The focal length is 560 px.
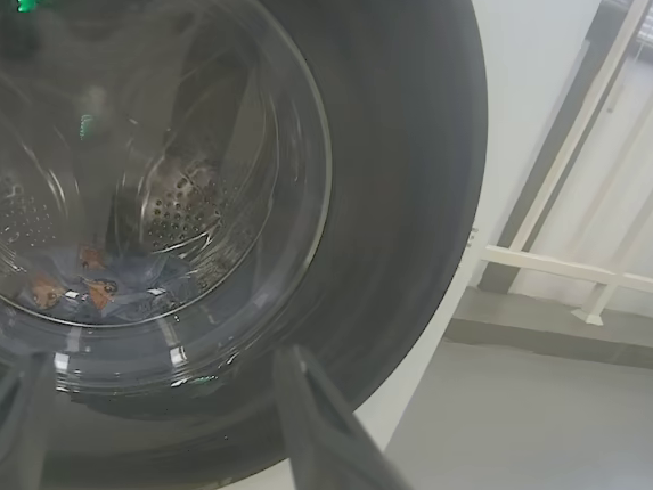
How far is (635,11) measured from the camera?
1438mm

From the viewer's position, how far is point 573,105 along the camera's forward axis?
4.867 feet

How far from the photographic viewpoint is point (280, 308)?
0.419 m

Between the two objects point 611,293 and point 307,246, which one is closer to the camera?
point 307,246

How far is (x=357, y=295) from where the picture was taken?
402 millimetres

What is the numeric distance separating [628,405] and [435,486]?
0.688m

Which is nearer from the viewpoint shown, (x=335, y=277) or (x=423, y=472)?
(x=335, y=277)

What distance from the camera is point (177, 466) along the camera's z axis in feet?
1.280

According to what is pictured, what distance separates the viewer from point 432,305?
422 millimetres

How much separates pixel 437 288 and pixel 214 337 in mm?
166

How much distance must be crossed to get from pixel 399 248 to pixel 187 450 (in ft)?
0.686

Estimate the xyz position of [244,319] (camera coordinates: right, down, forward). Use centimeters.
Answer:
(-6.2, 5.9, 42.8)

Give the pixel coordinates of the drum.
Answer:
[88, 283]

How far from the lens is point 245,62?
36.3 cm

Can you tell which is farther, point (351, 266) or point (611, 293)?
point (611, 293)

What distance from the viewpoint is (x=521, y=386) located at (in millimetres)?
1366

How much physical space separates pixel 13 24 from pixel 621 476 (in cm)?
125.3

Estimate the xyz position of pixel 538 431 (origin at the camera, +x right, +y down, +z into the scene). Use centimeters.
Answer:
(41.2, 37.4, 121.3)
